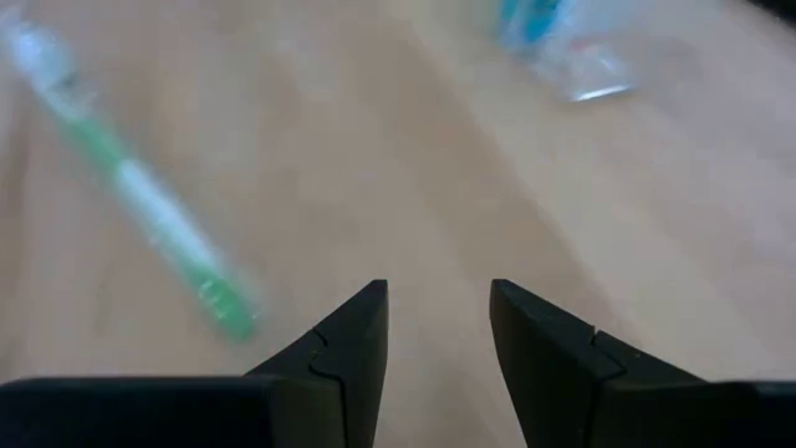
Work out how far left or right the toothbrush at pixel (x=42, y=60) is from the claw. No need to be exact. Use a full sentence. Compared with the fingertips, the toothbrush at pixel (x=42, y=60) sits off to the side by 18 cm left.
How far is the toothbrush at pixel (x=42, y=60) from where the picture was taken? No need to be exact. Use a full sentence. The distance from the camera to the toothbrush at pixel (x=42, y=60) is 19 cm.
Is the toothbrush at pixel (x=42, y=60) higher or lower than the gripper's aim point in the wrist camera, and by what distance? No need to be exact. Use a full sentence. In the gripper frame, the vertical correction needed to align with the toothbrush at pixel (x=42, y=60) is 6 cm up.
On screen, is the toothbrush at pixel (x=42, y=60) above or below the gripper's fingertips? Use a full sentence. The toothbrush at pixel (x=42, y=60) appears above the gripper's fingertips in the camera image.
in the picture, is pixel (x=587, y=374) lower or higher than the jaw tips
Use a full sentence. In the picture, pixel (x=587, y=374) appears lower than the jaw tips.
